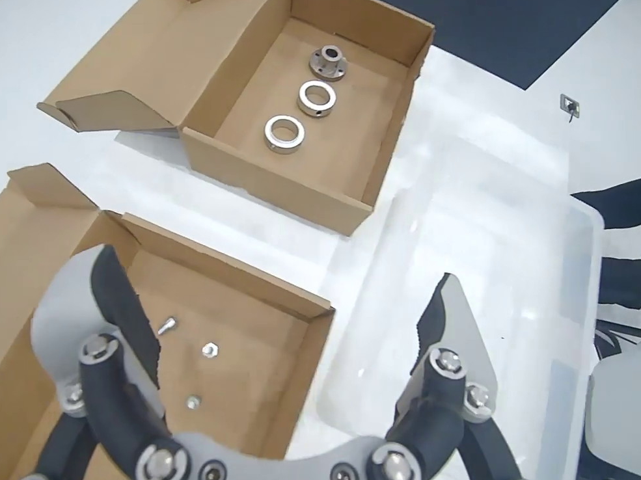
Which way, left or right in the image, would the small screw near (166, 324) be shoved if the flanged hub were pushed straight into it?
Left.
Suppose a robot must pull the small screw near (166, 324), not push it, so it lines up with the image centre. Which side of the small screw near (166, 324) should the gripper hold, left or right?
Right.
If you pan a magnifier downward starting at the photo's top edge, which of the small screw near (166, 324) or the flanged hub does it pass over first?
The flanged hub.
